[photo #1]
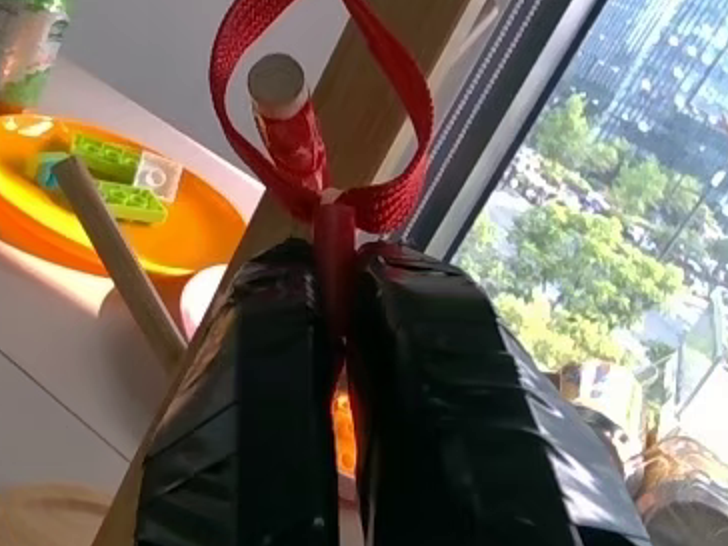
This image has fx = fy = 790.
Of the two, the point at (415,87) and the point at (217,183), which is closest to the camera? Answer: the point at (415,87)
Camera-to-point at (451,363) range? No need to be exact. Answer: 7 cm
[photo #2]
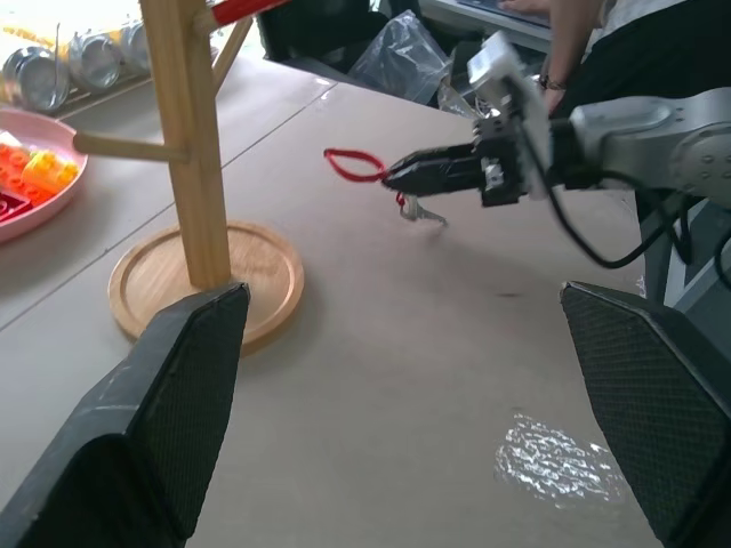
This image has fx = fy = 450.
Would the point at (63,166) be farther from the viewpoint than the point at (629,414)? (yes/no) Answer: yes
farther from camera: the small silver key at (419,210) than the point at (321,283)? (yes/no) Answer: yes
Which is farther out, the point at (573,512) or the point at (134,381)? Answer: the point at (573,512)
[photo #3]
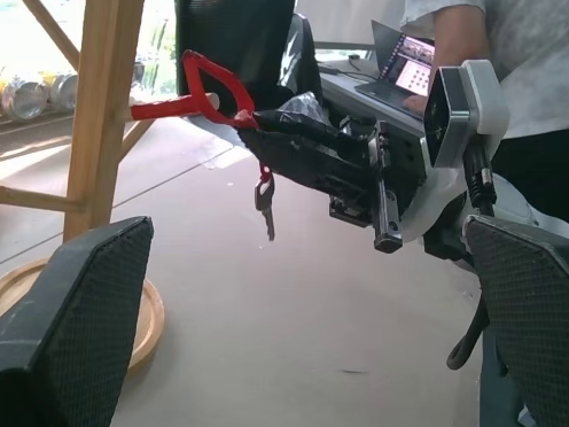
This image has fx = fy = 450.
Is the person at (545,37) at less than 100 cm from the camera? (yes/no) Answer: yes
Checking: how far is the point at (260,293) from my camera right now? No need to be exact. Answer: 44 cm
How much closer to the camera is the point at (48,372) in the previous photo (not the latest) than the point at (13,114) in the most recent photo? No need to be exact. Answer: 26 cm
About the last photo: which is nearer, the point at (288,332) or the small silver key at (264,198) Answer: the small silver key at (264,198)
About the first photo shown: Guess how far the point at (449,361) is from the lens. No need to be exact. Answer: 7 cm
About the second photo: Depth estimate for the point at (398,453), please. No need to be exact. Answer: 26 cm
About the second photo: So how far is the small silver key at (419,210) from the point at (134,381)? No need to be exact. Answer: 38 cm
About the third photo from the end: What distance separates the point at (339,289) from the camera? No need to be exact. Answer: 9 cm
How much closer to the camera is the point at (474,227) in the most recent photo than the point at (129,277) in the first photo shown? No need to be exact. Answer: 9 cm
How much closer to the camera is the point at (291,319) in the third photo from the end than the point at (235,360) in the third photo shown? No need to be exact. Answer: 29 cm
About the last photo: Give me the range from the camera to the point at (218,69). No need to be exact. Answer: 24 cm
